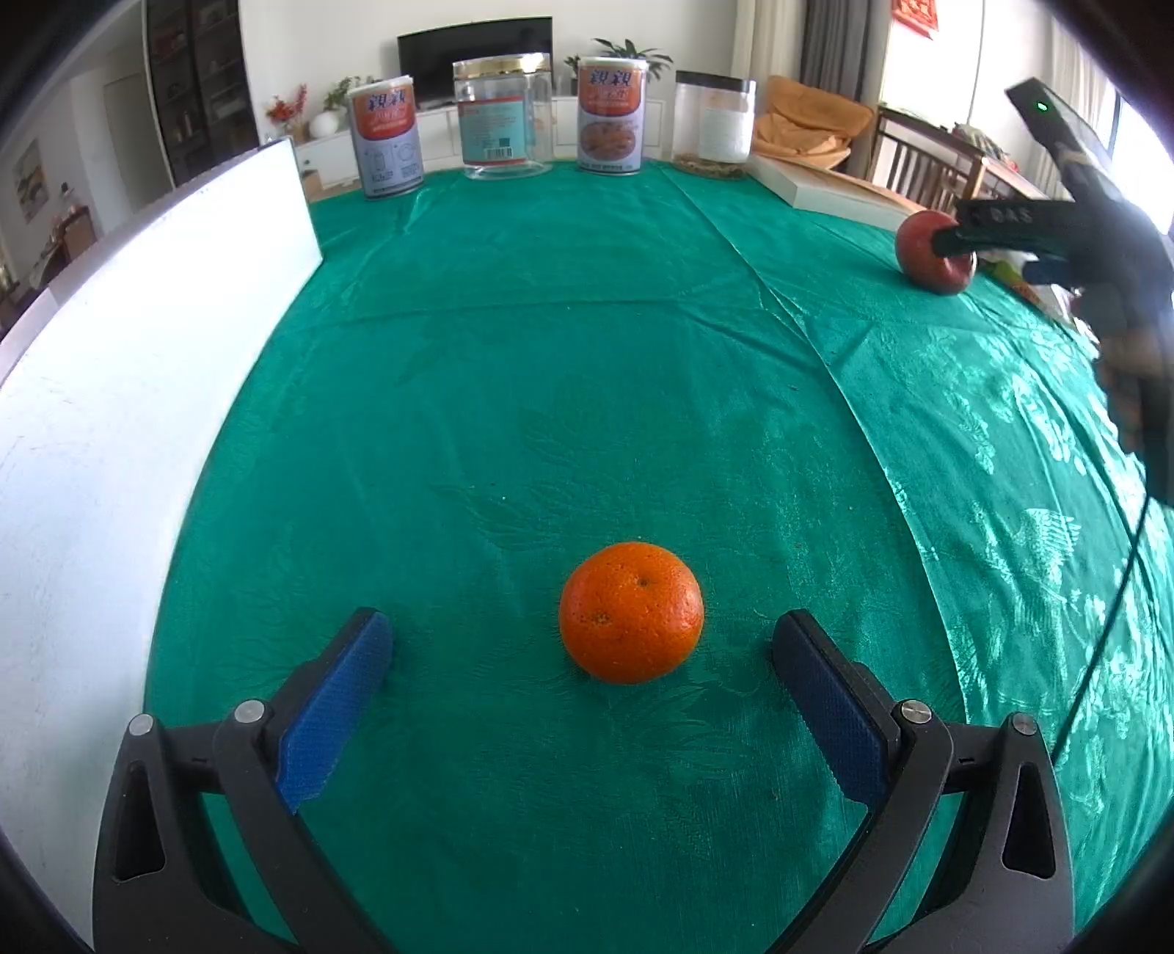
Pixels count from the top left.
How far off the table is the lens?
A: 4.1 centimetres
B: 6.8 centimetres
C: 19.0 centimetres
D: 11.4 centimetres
D: 11.4 centimetres
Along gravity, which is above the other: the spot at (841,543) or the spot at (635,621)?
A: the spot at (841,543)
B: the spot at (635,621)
B: the spot at (635,621)
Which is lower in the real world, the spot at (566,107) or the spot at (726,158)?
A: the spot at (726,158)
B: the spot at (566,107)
A: the spot at (726,158)
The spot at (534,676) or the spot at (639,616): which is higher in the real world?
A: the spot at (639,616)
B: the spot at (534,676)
A: the spot at (639,616)
